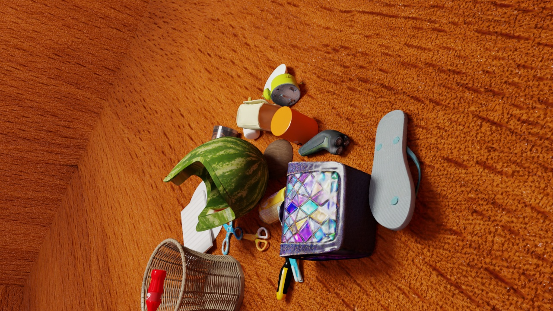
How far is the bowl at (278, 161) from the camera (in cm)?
109.0
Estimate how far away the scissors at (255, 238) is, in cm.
107.4
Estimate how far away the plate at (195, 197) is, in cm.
130.6
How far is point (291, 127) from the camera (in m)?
0.982
